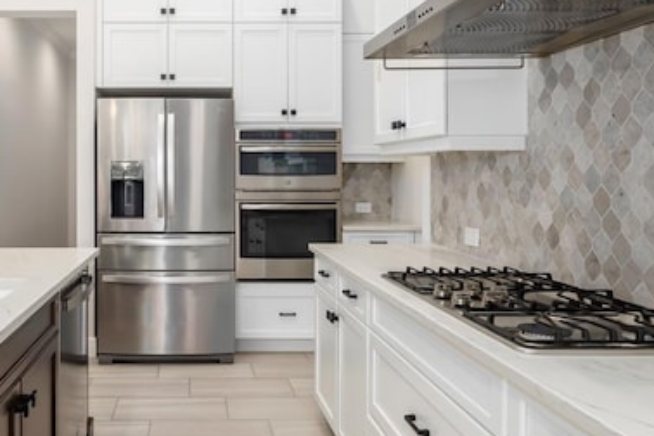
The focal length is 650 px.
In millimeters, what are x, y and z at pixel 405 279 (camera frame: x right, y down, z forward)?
(256, 202, 2226)

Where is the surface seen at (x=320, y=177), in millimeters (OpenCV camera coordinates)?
(-48, -274, 4346)

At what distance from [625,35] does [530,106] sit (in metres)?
0.56

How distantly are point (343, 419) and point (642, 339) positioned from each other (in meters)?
1.53

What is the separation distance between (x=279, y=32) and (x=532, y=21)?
2.59 meters

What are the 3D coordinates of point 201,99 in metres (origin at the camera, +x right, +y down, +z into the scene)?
(-0.80, -0.76, 4.05)

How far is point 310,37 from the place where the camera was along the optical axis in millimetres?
4307

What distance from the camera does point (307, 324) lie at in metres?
4.44

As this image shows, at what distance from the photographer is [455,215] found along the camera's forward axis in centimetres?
318

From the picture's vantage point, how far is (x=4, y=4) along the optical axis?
3.91 m

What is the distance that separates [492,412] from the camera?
1.42 meters

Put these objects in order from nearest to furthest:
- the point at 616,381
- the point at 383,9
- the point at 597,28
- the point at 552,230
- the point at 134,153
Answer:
the point at 616,381 < the point at 597,28 < the point at 552,230 < the point at 383,9 < the point at 134,153

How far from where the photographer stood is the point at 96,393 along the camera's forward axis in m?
3.56

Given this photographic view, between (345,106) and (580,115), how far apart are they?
242 cm

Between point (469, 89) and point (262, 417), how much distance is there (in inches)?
75.4

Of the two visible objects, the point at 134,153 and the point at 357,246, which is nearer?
the point at 357,246

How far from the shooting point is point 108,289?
13.3 feet

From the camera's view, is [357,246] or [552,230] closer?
[552,230]

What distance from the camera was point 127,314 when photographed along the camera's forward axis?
4.07m

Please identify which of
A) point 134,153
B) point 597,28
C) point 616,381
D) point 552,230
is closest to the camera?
point 616,381

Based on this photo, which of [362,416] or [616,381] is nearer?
[616,381]

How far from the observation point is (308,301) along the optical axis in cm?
443

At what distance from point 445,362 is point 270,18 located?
3.15 meters
